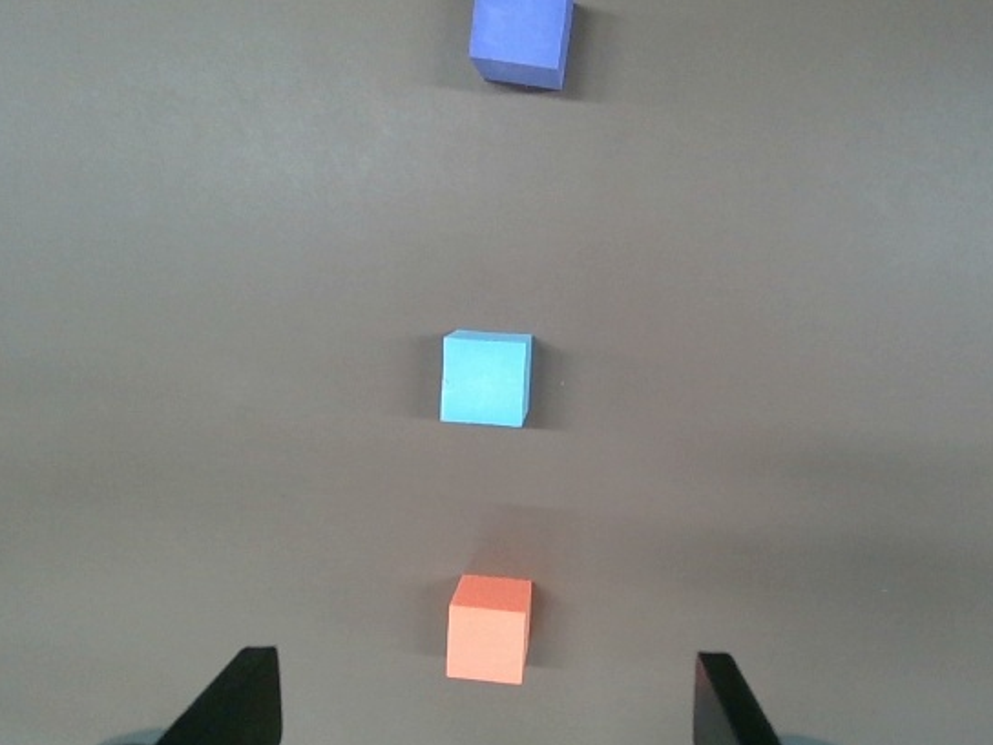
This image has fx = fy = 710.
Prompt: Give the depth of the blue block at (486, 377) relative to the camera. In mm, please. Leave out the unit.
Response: 495

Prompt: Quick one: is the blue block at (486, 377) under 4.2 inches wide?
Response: Yes.

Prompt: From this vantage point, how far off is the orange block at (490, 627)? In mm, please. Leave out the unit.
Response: 547

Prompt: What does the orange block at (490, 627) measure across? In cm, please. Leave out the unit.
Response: 6.4

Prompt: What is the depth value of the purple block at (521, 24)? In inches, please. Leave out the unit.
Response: 17.6

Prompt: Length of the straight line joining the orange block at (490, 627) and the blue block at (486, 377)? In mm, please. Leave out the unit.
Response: 198

